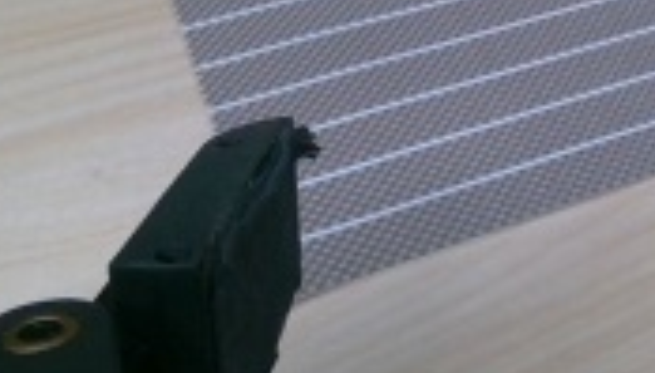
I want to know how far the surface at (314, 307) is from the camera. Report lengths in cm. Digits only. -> 17.0
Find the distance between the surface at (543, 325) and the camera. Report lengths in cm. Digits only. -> 16.4
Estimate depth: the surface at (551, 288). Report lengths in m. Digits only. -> 0.168
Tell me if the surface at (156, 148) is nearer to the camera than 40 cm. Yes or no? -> yes
